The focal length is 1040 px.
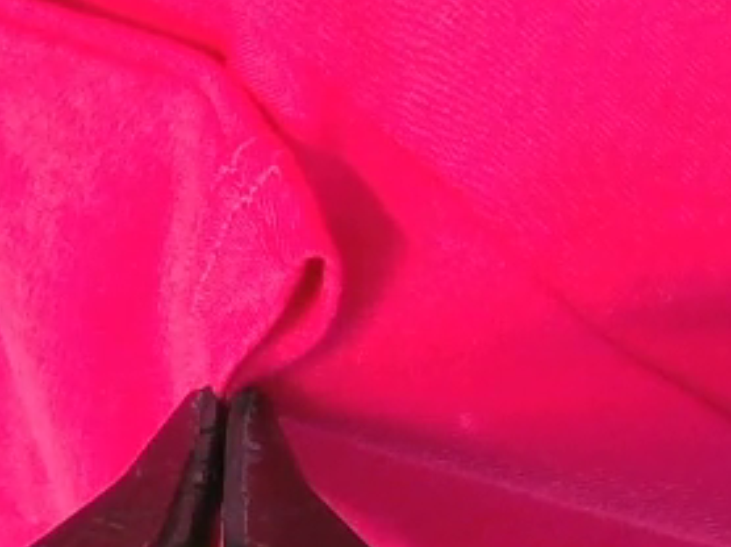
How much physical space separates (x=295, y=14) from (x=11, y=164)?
0.054 meters

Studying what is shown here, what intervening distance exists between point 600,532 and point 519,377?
3.0cm

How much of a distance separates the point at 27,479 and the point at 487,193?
4.26 inches

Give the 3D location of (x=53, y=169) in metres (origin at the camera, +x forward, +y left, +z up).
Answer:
(0.160, 0.050, 0.016)

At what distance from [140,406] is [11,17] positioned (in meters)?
0.067

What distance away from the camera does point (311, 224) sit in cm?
14.5

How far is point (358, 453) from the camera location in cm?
16.2

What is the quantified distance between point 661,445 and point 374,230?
0.050 meters

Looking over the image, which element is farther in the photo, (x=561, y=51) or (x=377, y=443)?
(x=377, y=443)

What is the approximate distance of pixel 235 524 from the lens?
0.094 metres

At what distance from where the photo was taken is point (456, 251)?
146mm

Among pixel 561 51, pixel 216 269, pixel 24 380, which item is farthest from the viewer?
pixel 24 380

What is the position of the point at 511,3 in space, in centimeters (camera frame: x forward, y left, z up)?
(13.4, -1.8, 3.4)

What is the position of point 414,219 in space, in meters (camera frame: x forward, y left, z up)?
(0.147, -0.006, 0.007)

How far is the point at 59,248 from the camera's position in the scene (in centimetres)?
16.5

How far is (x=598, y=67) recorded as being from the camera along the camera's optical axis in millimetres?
134

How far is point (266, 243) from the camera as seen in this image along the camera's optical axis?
5.89 inches

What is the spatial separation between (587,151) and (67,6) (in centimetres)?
7.8

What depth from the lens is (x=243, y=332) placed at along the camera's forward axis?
15.5 centimetres

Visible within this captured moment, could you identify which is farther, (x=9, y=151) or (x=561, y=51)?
(x=9, y=151)

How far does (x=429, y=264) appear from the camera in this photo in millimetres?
147

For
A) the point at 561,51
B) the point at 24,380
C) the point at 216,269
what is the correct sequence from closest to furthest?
the point at 561,51
the point at 216,269
the point at 24,380

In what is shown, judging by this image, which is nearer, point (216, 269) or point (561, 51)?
point (561, 51)
